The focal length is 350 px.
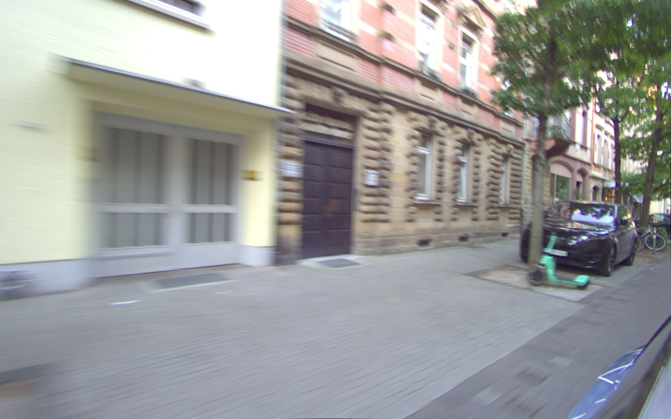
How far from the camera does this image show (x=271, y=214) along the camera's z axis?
708cm

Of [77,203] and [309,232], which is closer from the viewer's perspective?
[77,203]

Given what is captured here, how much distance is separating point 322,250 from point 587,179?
23.3m

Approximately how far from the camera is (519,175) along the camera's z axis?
15298 mm

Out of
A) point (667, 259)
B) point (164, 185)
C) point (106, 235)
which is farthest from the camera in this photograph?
point (667, 259)

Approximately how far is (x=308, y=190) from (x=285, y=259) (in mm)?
1676

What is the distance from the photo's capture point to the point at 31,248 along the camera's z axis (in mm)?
4664

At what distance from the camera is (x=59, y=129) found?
15.8 feet

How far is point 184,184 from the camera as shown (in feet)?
20.9

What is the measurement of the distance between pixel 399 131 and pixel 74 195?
743 centimetres

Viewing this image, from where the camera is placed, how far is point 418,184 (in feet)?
32.7

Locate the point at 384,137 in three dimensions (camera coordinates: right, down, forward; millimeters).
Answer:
(1403, -1719, 9091)

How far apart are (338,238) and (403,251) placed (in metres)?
2.07

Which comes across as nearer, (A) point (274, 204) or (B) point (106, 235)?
(B) point (106, 235)

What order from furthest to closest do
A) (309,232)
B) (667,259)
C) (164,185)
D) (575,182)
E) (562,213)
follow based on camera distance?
(575,182) > (667,259) > (562,213) > (309,232) > (164,185)

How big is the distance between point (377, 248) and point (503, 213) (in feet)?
26.9

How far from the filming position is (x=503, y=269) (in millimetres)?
8218

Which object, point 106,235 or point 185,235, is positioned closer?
point 106,235

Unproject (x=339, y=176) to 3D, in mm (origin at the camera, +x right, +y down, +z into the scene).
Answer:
(215, -689, 8671)

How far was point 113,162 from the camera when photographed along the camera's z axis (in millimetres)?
5651

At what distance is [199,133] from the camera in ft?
21.4

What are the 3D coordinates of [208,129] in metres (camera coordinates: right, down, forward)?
(-2.34, -1.39, 6.61)

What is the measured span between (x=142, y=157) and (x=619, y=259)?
11.1 metres
